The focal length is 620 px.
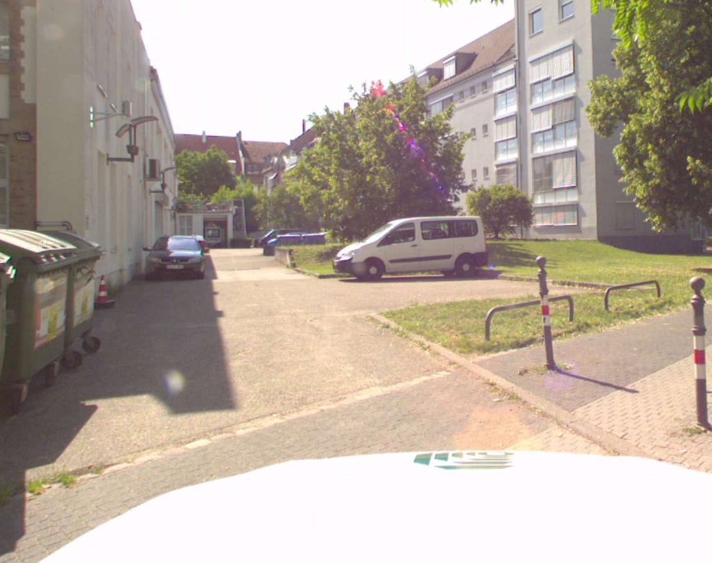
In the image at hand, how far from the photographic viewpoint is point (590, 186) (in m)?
32.4

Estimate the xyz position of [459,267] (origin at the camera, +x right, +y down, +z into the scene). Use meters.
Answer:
(3.37, -0.43, 19.26)

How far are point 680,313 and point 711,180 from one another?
8581mm

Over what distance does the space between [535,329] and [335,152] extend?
23001 millimetres

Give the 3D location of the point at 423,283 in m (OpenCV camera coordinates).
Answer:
(1.94, 0.04, 16.81)

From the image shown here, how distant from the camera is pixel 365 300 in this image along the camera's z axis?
40.5ft

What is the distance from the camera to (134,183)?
21.8 m

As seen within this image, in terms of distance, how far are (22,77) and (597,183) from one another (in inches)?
1087

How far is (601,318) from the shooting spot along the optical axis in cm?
868

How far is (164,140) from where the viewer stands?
40.9 meters

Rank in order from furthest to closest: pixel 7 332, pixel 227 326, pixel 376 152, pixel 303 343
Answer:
pixel 376 152 → pixel 227 326 → pixel 303 343 → pixel 7 332

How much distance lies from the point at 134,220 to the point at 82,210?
362 inches

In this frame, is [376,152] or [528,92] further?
[528,92]

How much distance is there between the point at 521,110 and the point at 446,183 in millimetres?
15008

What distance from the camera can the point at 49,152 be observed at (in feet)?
41.5

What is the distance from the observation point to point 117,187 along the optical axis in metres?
17.7

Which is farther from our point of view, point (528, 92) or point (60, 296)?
point (528, 92)

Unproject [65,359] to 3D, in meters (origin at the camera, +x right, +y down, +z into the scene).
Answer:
(-2.81, 0.73, 6.82)

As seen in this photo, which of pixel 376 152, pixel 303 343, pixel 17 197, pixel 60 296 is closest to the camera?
pixel 60 296

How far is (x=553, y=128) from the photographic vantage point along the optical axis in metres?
35.1

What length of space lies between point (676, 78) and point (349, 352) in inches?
559

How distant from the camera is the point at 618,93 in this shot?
18.3 metres

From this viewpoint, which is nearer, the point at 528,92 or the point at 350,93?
the point at 350,93
